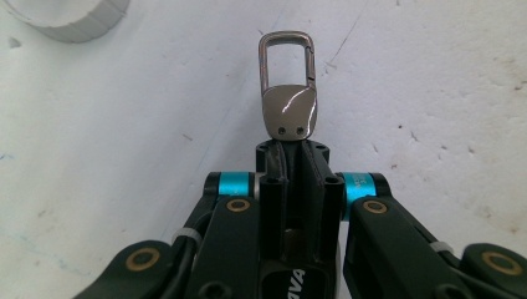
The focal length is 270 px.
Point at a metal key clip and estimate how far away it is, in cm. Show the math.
Location: (287, 100)
Opposite edges: (285, 31), (291, 139)
Apparent size = √((291 - 285)² + (139 - 31)²) = 108 px
True size ≈ 3.5 cm
Distance from the camera = focal length × true size / apparent size = 270 × 3.5 / 108 = 8.8 cm
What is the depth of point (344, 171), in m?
0.139
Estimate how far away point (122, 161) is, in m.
0.140
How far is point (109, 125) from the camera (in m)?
0.140
